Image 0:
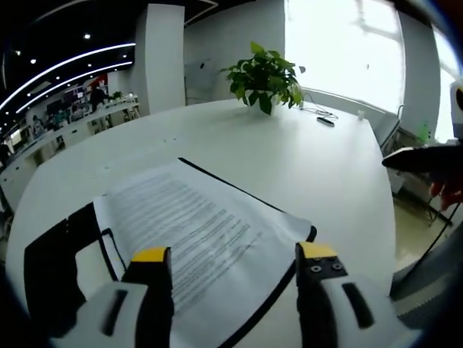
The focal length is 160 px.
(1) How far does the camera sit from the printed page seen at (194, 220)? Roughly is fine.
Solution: 198 mm
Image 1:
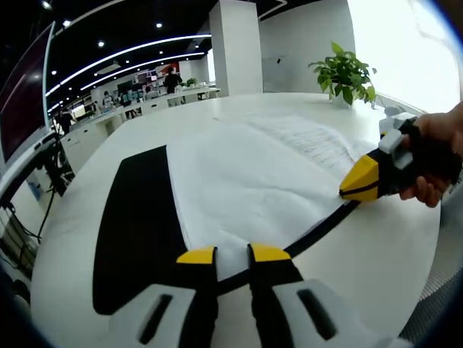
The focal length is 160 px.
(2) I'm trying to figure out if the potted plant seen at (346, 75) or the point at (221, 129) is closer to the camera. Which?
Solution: the point at (221, 129)
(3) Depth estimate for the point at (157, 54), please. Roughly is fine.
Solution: 4632 mm
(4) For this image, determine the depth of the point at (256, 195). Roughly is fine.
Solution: 171 mm
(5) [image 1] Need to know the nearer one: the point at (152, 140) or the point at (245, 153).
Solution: the point at (245, 153)
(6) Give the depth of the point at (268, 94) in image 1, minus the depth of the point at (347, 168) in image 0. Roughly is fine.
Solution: 672 mm
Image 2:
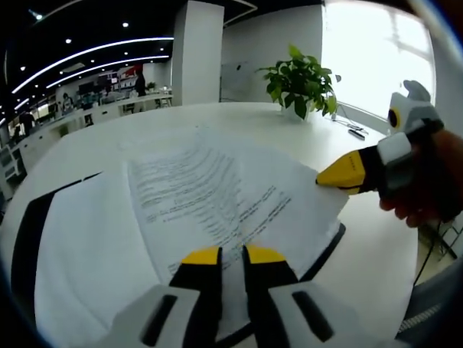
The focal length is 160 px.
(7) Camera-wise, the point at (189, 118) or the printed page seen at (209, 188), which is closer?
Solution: the printed page seen at (209, 188)
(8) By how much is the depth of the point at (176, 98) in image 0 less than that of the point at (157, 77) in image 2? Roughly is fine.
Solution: 2642 mm
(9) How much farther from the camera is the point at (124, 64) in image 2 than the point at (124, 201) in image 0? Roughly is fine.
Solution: 3941 mm
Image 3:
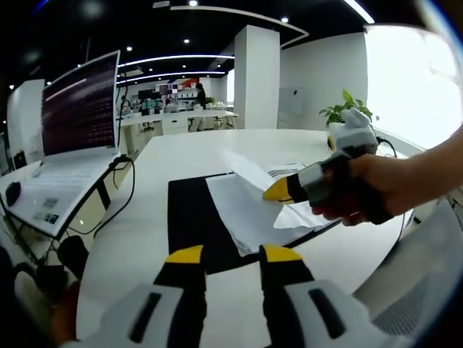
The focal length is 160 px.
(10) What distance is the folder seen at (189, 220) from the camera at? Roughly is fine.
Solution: 321 mm
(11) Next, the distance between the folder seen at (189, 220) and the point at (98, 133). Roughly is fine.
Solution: 292 mm
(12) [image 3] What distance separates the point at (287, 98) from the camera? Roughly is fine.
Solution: 3332 mm
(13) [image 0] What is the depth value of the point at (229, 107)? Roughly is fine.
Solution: 929 mm
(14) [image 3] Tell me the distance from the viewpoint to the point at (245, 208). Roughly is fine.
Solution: 352 mm
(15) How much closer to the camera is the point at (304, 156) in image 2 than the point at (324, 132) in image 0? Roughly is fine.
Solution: 239 mm
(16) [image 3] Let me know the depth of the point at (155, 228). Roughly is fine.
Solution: 291 mm
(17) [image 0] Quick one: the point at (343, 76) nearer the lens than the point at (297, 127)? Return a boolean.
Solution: false
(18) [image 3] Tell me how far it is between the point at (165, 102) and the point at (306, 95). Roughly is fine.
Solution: 3846 mm
